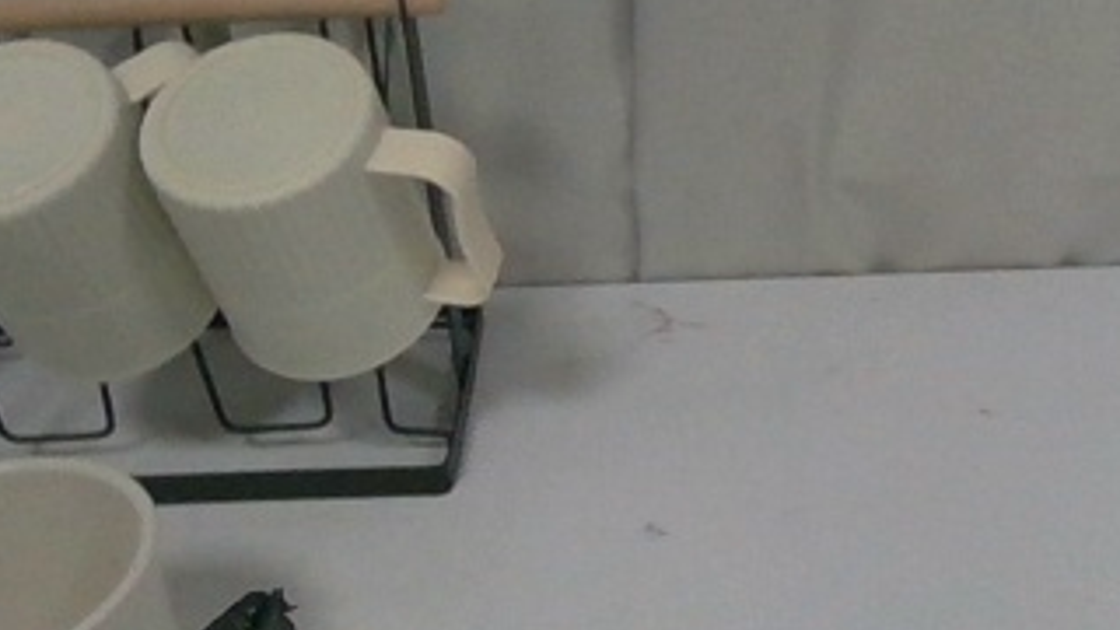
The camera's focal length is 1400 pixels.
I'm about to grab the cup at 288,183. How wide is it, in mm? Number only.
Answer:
77
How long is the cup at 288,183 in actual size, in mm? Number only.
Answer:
117
